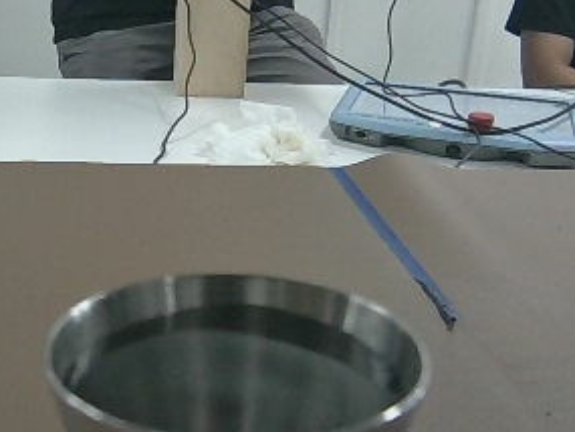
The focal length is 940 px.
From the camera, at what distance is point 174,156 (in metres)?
1.046

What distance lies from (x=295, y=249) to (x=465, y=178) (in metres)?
0.205

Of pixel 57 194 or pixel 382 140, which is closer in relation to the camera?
pixel 57 194

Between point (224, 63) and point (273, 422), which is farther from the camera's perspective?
point (224, 63)

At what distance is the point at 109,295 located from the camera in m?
0.185

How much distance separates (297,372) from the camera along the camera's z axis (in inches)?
7.50

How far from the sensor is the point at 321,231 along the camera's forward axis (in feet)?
1.985

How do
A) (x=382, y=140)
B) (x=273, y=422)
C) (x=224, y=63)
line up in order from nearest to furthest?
(x=273, y=422) < (x=382, y=140) < (x=224, y=63)

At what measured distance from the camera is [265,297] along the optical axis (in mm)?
192

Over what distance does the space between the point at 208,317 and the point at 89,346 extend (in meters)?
0.026

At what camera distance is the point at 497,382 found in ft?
1.483

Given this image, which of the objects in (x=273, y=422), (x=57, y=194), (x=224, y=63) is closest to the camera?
(x=273, y=422)

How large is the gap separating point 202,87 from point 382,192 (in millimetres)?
664

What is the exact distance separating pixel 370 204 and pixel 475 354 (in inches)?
7.75

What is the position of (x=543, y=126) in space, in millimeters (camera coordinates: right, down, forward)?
(301, -108, 1168)

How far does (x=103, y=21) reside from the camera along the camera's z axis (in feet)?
4.946

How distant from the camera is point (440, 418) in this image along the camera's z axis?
41.9cm

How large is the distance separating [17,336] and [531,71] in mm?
1606

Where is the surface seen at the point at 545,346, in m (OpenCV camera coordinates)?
(0.126, 0.064, 0.491)

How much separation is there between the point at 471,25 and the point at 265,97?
1581 millimetres

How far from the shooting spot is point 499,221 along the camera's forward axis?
2.125 feet

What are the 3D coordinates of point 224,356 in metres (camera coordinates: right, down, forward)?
(-0.013, 0.028, 0.192)
